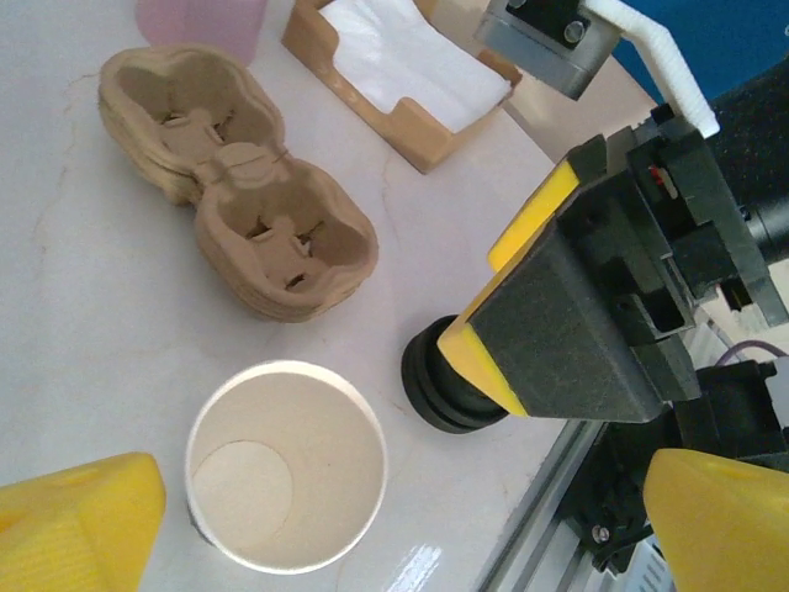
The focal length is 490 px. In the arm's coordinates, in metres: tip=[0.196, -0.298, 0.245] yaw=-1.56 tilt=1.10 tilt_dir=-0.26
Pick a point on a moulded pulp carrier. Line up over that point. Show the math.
Moulded pulp carrier: at (234, 179)
Going straight down, the gripper lands at: (210, 565)
Offset right in the picture ≈ -0.038 m (measured parallel to the ground, though from here the point appears right of the landing spot)
Offset up in the picture ≈ 0.211 m
Picture right, in the arm's axes = (cos(yaw), sin(yaw)) = (cos(-1.56), sin(-1.56)) = (0.011, -1.000)
Picture up, in the arm's axes = (-sin(yaw), cos(yaw)) = (1.000, 0.011)
Move = offset right × picture right + offset up × picture up = -0.038 × (0.011, -1.000) + 0.211 × (1.000, 0.011) = (0.211, 0.040) m
Target = tip + move = (0.196, -0.298) + (0.211, 0.040) = (0.407, -0.258) m
Distance to move = √(0.211² + 0.040²) = 0.215 m
Lined up before moving (within 0.02 m)? 0.215 ≥ 0.02, so no
